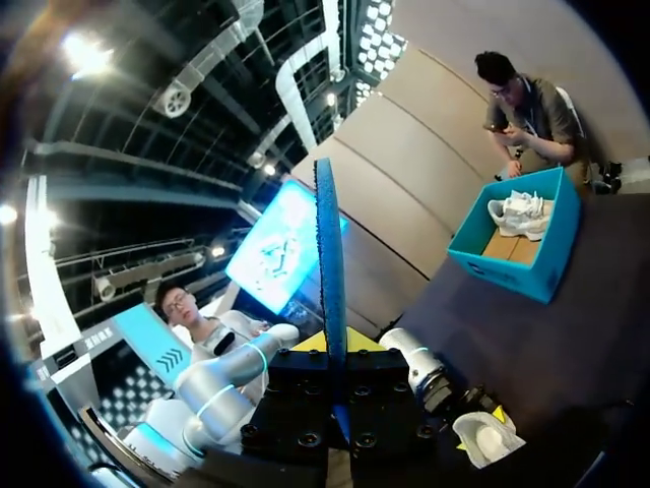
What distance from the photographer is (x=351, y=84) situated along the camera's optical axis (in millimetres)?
4797

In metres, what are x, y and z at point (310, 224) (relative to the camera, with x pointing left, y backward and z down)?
(0.249, -1.792, -0.219)

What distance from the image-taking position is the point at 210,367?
346 mm

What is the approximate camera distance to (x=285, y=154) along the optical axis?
5964 millimetres

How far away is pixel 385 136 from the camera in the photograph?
2037 mm

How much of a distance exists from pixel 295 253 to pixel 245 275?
49.6cm

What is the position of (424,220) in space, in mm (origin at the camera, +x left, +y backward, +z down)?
(-882, -2106, -313)

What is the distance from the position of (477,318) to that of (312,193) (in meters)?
1.60

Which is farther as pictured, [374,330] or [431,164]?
[374,330]

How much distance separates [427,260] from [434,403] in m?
1.90

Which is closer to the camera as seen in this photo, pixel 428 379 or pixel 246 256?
pixel 428 379

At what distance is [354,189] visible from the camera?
1.99 m

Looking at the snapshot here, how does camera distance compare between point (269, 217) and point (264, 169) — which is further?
point (264, 169)

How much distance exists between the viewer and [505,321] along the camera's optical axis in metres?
0.40

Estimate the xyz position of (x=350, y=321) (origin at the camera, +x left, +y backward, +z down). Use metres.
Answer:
(-0.125, -2.296, 0.799)

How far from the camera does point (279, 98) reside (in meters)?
3.97

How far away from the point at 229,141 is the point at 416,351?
5915mm

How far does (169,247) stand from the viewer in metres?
4.33

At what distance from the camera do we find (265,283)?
178.7 centimetres

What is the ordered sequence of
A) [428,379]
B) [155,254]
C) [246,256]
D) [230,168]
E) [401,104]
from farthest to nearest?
[230,168] → [155,254] → [401,104] → [246,256] → [428,379]

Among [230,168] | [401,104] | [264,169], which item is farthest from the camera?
[264,169]

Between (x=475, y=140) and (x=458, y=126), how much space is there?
26.6 centimetres

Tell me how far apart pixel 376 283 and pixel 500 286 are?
1.61 metres
